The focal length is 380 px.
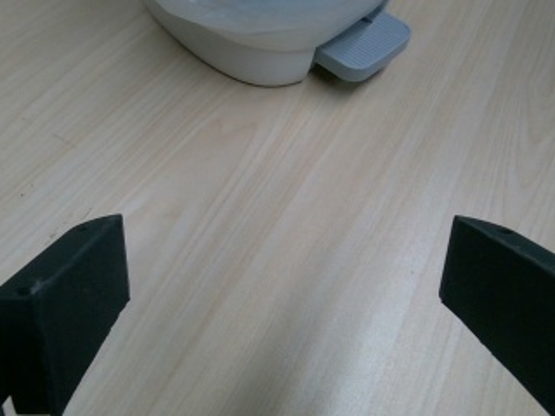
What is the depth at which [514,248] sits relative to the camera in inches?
2.63

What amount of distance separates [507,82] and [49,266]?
33.1 cm

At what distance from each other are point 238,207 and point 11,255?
121 millimetres

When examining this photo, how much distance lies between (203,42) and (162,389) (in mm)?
206

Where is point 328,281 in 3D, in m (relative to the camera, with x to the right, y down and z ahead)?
(0.026, 0.039, 0.200)

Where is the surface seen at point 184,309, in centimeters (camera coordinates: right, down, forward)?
(-4.6, 5.0, 18.3)

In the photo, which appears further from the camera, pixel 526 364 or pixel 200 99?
pixel 200 99

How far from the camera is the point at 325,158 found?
0.239 m

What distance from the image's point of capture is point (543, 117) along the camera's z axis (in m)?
0.280

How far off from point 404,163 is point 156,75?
177 millimetres

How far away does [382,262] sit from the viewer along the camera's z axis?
0.209 m

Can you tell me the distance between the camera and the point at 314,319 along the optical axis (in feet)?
0.621

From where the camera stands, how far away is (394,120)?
0.859ft

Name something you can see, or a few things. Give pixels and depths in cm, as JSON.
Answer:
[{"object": "grey foot pedal", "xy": [363, 45], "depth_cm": 25.3}]

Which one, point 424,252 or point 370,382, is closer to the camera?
point 370,382

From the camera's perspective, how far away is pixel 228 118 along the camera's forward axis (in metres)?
0.245

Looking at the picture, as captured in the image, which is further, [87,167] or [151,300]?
[87,167]

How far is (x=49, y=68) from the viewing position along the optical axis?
0.248m
